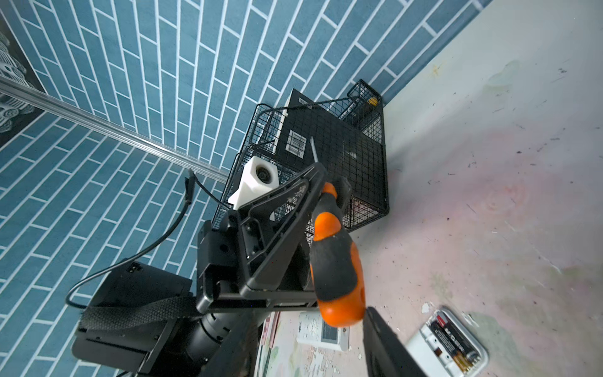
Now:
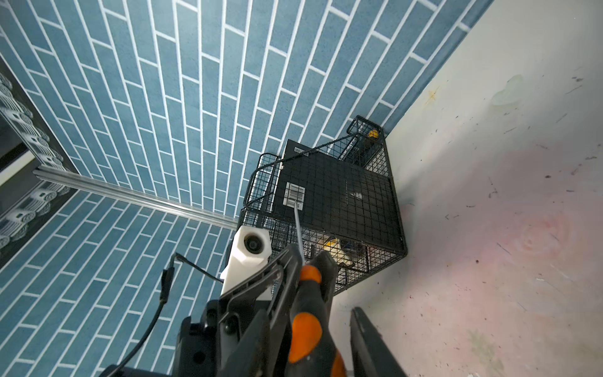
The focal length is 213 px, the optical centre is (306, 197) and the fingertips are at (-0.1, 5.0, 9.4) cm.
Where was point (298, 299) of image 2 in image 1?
[320, 204]
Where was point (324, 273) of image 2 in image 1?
[340, 192]
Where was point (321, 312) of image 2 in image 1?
[338, 214]
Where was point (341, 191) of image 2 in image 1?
[338, 148]
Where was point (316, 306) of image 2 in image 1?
[335, 210]
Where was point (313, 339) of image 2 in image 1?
[336, 227]
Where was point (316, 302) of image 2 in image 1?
[335, 208]
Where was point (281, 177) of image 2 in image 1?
[285, 123]
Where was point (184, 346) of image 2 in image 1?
[211, 238]
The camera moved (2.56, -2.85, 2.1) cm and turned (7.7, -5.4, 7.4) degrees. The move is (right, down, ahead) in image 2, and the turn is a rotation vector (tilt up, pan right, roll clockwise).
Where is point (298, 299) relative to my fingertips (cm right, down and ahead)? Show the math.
Match in image 1: (320, 204)
Lens distortion: small, but non-square pixels can throw off triangulation
Estimated depth ≈ 11.0 cm
Right of the camera ≈ -0.4 cm
Down from the camera ≈ 4.9 cm
From the fingertips = (right, down, depth) - fingertips = (-0.4, 4.9, 11.0) - (-0.1, 5.0, 9.4) = (-0.3, -0.1, 1.6) cm
Between the fingers? maybe
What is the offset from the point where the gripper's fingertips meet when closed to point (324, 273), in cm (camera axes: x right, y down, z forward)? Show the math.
Match in image 1: (340, 192)
Lens distortion: small, but non-square pixels can throw off triangulation
Estimated depth ≈ 12.5 cm
Right of the camera ≈ 1.1 cm
Down from the camera ≈ 4.2 cm
From the fingertips = (right, down, depth) - fingertips = (1.1, 4.2, 12.5) - (-0.1, 5.0, 9.4) = (1.2, -0.8, 3.1) cm
Between the fingers? no
